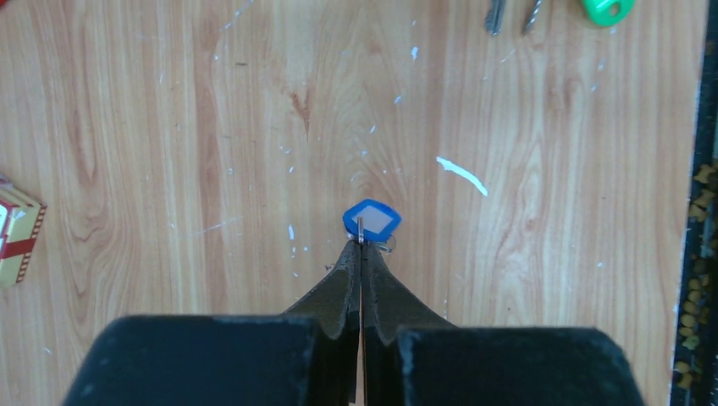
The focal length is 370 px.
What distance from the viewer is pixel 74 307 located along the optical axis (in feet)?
0.866

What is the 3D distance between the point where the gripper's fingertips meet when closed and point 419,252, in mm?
70

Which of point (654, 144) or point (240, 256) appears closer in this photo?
point (654, 144)

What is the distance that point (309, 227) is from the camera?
0.222 meters

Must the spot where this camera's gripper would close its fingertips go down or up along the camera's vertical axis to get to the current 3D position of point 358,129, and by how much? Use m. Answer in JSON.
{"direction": "up", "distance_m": 0.061}

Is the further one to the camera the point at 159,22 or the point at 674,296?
the point at 159,22

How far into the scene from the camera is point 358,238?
0.482 feet

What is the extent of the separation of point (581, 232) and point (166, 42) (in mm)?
268

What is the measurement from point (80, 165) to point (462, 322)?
27.3 centimetres

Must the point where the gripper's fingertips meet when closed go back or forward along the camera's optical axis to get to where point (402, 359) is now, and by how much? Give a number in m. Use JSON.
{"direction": "back", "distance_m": 0.114}

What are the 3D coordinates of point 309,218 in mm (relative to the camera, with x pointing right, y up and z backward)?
(-34, -7, -221)

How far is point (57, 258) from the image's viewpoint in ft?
0.859

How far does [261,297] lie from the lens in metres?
0.234

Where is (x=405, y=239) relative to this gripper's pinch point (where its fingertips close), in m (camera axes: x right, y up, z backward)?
(0.025, -0.002, -0.062)

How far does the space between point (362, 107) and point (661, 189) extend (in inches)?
6.33

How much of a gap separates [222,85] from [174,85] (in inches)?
1.31

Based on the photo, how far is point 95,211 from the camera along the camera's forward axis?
0.251 meters

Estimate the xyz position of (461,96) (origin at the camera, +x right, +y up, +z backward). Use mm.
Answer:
(52, 60, -197)

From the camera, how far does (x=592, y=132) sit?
0.186 m

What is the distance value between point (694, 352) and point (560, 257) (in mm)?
93

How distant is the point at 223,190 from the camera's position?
23.0 cm

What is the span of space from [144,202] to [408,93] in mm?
186

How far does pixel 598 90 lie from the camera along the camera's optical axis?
0.603ft

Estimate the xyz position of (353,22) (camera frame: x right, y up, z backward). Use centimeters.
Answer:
(-0.7, 10.3, -20.4)

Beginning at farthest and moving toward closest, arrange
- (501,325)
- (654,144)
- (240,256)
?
(240,256) → (501,325) → (654,144)

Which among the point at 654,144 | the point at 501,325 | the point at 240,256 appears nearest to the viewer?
the point at 654,144

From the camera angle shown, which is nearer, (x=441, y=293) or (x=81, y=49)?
(x=441, y=293)
